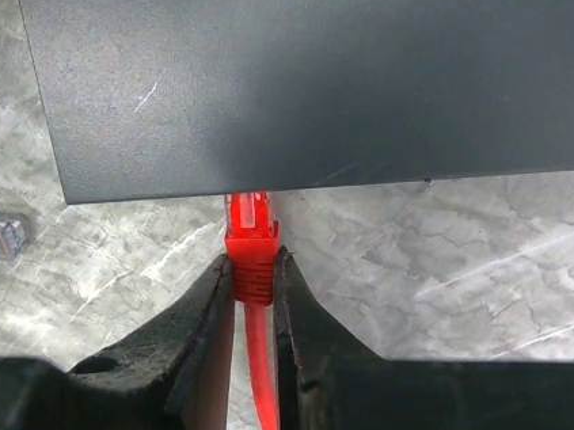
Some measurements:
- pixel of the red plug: (250, 233)
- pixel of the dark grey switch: (371, 27)
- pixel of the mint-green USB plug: Can't see any mint-green USB plug.
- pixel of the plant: No plant visible.
